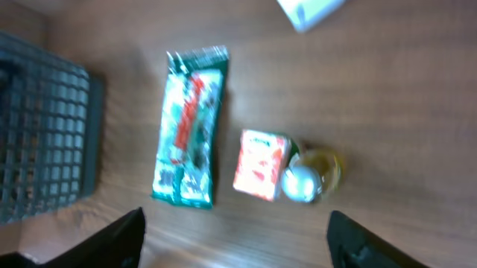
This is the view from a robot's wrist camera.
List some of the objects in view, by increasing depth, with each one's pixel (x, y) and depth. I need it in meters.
- yellow bottle: [313, 174], 0.207 m
- red and white box: [263, 156], 0.280 m
- green snack packet: [194, 89], 0.454 m
- dark green plastic basket: [51, 106], 0.512 m

